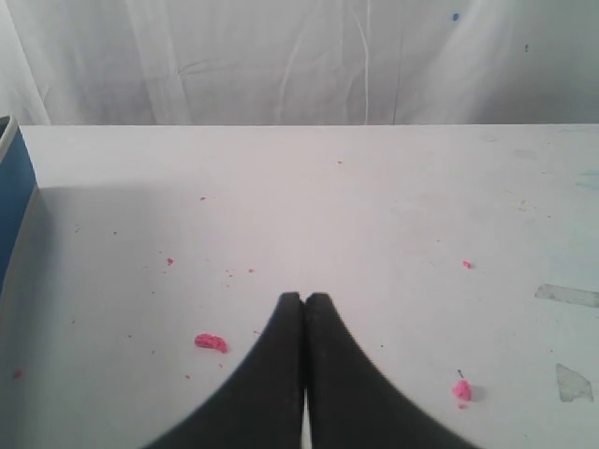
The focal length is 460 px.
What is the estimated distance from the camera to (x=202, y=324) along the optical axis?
35.9 centimetres

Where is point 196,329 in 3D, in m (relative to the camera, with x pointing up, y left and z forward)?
(-0.097, 0.078, 0.354)

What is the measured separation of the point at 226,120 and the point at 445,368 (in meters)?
0.589

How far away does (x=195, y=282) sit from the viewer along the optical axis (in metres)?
0.401

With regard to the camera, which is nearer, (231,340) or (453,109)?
(231,340)

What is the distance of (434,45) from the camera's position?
2.376 feet

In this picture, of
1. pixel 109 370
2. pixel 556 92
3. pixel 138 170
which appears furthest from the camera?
pixel 556 92

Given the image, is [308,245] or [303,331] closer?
[303,331]

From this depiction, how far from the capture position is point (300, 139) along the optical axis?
0.671 m

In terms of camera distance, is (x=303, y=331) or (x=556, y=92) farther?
(x=556, y=92)

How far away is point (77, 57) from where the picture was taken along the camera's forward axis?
29.52 inches

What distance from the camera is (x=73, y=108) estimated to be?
801mm

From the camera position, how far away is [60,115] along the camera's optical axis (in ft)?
2.651

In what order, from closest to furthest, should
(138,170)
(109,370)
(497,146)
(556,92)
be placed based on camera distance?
1. (109,370)
2. (138,170)
3. (497,146)
4. (556,92)

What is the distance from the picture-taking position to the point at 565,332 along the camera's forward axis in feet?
1.143

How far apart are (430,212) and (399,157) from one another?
140 millimetres

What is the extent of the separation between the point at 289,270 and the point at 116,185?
0.265 metres

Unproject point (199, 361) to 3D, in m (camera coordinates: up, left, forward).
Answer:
(-0.112, 0.070, 0.328)

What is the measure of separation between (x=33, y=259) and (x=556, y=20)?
0.764 metres

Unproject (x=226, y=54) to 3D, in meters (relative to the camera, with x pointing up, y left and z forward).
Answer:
(0.238, 0.115, 0.741)

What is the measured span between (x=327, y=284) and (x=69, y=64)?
613mm

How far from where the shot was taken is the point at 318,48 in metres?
0.731

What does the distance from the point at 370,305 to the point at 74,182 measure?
1.289 feet
